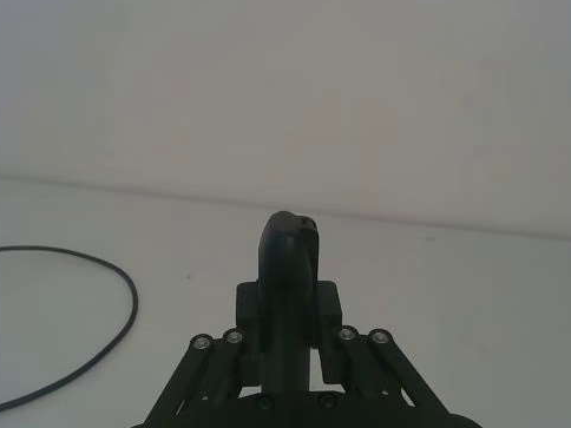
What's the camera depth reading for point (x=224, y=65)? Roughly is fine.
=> Point (x=224, y=65) sits about 0.47 m away.
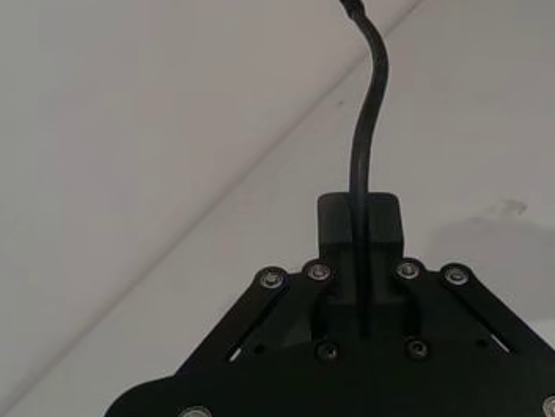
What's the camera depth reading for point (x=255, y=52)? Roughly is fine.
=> Point (x=255, y=52) sits about 0.65 m away.
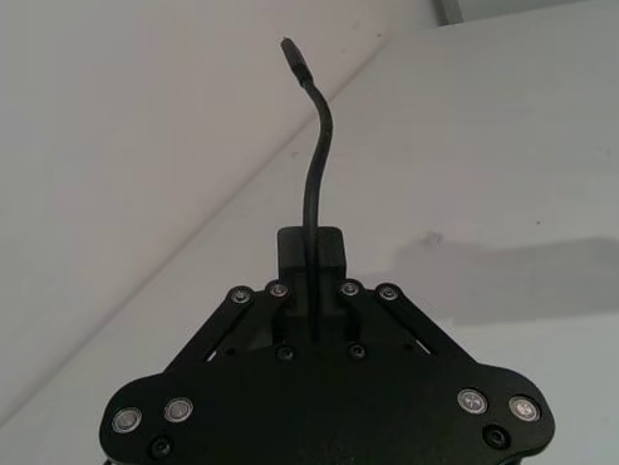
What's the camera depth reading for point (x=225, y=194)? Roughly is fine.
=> Point (x=225, y=194) sits about 0.64 m away.
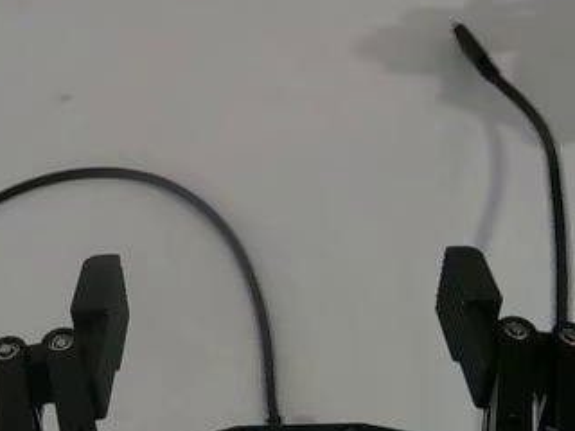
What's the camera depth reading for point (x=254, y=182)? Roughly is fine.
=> Point (x=254, y=182) sits about 0.34 m away.
